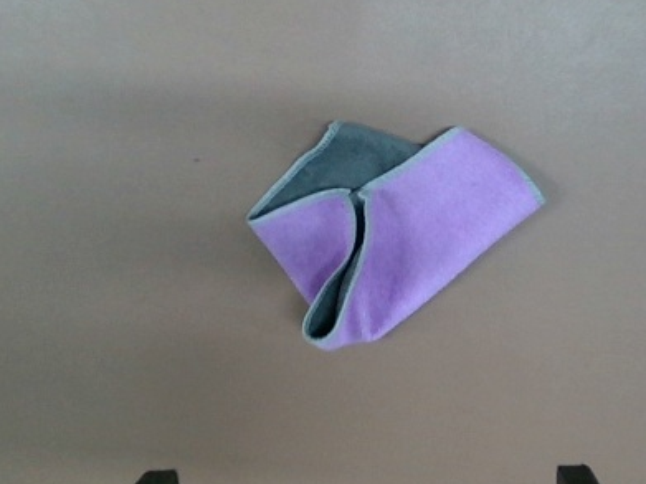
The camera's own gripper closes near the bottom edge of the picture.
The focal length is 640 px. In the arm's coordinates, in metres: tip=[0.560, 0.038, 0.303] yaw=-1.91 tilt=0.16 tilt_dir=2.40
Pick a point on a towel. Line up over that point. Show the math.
Towel: at (418, 237)
Where the gripper would land: (421, 217)
Gap right in the picture ≈ -0.002 m
Gap up in the picture ≈ -0.013 m
Picture right, in the arm's axes = (cos(yaw), sin(yaw)) = (cos(-1.91), sin(-1.91)) = (-0.333, -0.943)
Picture up, in the arm's axes = (-sin(yaw), cos(yaw)) = (0.943, -0.333)
Move = gap right × picture right + gap up × picture up = -0.002 × (-0.333, -0.943) + (-0.013) × (0.943, -0.333) = (-0.012, 0.006) m
New position = tip + move = (0.560, 0.038) + (-0.012, 0.006) = (0.548, 0.044) m
Distance to move = √((-0.012)² + 0.006²) = 0.013 m
Lined up before the move (within 0.02 m)? 0.013 < 0.02, so yes
